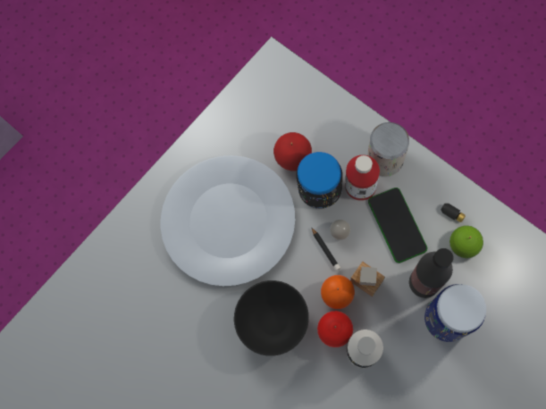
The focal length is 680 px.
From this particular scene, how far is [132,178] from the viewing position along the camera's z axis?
2.33 m

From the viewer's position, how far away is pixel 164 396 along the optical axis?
1269 millimetres

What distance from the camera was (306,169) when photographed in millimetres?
1265

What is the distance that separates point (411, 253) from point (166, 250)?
0.47 meters

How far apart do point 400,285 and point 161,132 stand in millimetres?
1316

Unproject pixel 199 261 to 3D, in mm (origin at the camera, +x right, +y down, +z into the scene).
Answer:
(-141, 110, 1326)

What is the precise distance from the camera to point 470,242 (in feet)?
4.09

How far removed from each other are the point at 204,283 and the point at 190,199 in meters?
0.17

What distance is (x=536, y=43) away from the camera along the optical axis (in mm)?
2357

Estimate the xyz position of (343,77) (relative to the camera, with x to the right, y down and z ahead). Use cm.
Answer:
(24.8, -44.7, 237.9)

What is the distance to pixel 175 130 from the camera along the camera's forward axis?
2371 millimetres

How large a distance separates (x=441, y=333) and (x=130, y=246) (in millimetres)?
620

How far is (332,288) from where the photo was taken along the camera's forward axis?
124.2 cm

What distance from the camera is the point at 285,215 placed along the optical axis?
4.382 ft

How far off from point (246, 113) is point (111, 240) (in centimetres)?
37.4

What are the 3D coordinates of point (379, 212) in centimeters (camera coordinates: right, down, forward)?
(20.8, 1.7, 132.6)

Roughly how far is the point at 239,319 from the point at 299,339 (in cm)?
12.0

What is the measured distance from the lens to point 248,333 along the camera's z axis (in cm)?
127.1
